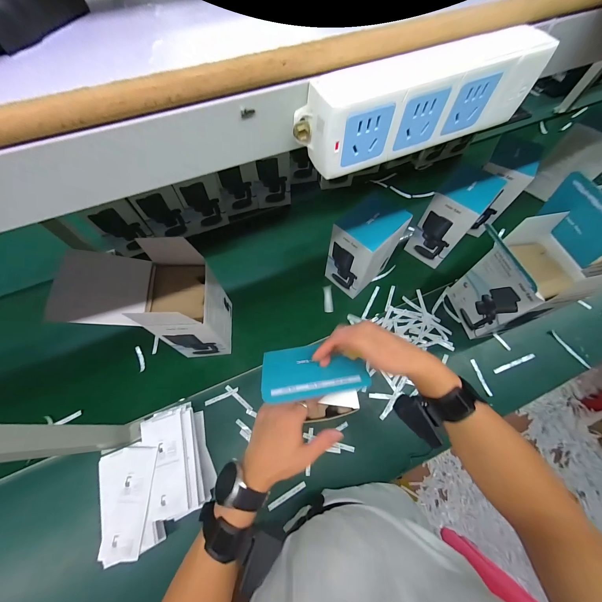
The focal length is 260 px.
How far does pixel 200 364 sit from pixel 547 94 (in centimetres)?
183.8

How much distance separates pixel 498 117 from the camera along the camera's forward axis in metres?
0.203

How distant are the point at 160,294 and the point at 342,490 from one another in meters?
0.518

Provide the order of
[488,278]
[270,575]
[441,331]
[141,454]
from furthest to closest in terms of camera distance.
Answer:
[441,331] → [488,278] → [141,454] → [270,575]

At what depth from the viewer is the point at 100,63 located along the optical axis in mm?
164

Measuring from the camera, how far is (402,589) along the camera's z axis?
25.5 centimetres

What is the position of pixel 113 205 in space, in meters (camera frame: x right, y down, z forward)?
(-0.482, -0.245, 0.656)

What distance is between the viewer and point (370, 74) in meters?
0.149

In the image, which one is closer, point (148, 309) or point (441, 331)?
point (148, 309)

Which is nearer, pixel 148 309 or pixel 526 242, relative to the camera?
pixel 148 309

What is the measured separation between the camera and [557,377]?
25.26 inches

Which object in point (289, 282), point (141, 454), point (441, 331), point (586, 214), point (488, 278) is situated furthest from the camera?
point (289, 282)

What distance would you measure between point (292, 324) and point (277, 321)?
0.051m

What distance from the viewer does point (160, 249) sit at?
51.3 cm

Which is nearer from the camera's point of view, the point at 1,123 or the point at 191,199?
the point at 1,123

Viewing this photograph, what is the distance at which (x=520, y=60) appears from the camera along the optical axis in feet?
0.546

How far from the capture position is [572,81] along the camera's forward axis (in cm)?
107.9

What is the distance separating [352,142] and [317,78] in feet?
0.132

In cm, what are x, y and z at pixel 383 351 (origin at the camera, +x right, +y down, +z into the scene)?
(10.2, 6.2, 31.6)

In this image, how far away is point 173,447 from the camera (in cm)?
53.5

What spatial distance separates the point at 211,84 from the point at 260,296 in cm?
70.6

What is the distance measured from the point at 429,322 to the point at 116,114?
74.3 centimetres

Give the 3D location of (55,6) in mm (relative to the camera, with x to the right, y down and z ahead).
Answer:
(-139, -166, 144)
